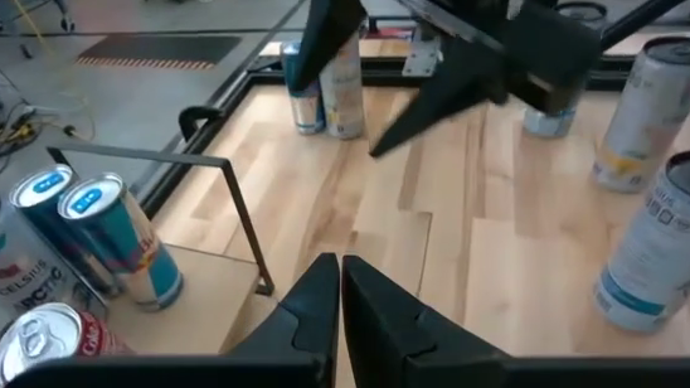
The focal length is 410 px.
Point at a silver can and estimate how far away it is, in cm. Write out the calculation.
Position in the image: (341, 78)
Edges: (321, 89), (362, 86)
Size in pixels = √((362 - 321)² + (89 - 86)²) = 41 px
Actual size ≈ 5.7 cm
Distance from the camera = focal length · actual size / size in pixels = 410 · 5.7 / 41 = 57.0 cm
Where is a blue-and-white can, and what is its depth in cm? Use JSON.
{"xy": [98, 207], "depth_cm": 30.7}
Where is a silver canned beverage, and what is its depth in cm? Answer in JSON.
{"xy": [660, 93], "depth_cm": 37.1}
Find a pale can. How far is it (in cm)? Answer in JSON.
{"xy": [56, 333], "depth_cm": 24.1}
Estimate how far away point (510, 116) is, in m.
0.581
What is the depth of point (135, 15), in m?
3.859
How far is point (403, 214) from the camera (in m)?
0.484
